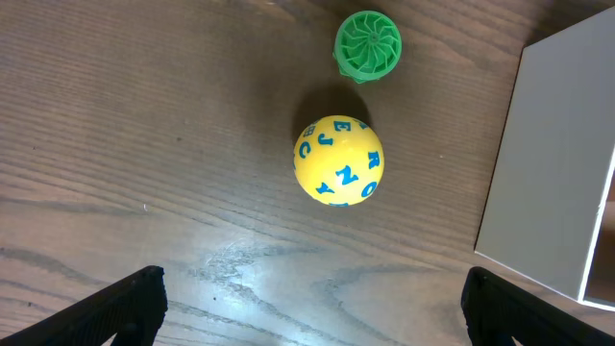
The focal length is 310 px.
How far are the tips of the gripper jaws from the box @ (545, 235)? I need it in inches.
7.5
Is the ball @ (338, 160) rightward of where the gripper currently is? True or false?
True
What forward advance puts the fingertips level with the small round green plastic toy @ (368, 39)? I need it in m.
0.186
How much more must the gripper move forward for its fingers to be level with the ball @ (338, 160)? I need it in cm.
11.2
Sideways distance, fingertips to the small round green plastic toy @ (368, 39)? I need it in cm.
right: 4.5
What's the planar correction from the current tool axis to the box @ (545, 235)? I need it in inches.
right: 6.2 and down: 2.2
